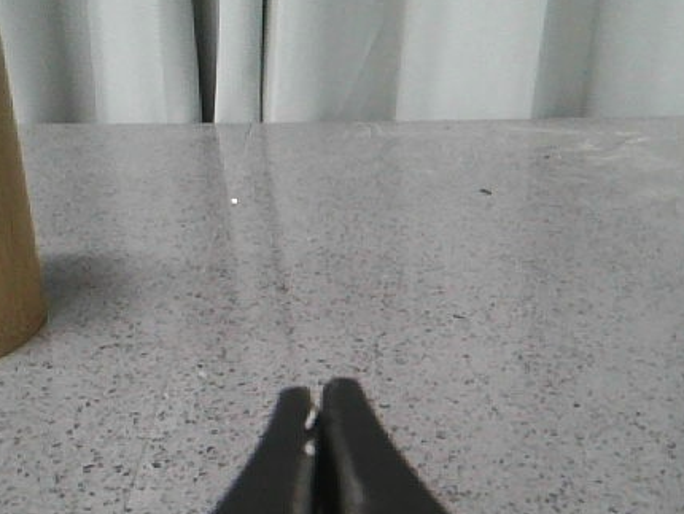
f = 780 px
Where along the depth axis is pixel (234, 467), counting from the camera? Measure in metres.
Its depth is about 0.258 m.
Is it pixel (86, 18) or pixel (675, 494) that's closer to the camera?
Pixel (675, 494) is in front.
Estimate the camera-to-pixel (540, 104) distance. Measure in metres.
I'd estimate 0.678 m.
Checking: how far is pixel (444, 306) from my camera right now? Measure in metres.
That's 0.362 m.
